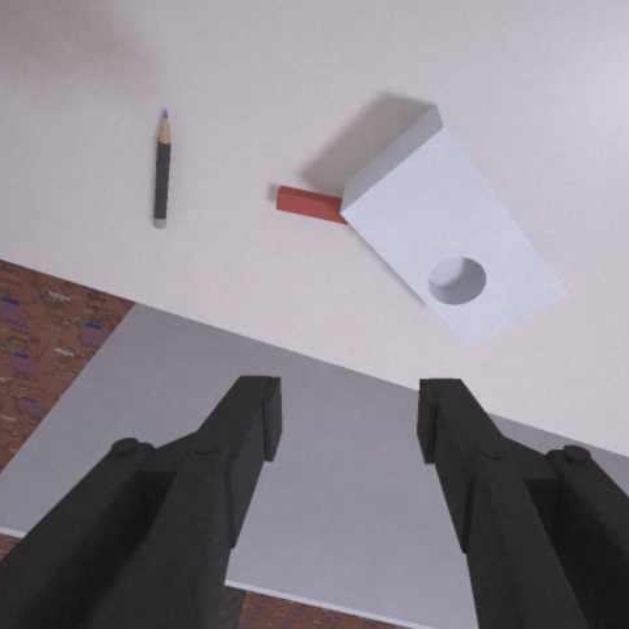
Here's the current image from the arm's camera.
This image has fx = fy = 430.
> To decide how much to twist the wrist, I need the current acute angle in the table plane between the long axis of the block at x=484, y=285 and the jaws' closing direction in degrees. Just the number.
47
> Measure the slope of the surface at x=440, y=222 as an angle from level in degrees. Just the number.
0
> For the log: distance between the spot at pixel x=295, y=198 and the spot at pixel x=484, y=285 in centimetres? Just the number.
16.1
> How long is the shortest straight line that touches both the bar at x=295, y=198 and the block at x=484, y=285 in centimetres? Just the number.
0.6
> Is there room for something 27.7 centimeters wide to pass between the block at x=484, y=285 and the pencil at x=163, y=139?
No.
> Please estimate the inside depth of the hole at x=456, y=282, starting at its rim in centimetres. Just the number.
2.3
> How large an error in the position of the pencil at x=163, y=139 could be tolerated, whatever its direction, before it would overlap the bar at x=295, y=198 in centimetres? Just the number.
8.8
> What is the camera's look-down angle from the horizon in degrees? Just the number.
51
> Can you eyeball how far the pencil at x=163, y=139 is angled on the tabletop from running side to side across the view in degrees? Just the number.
74
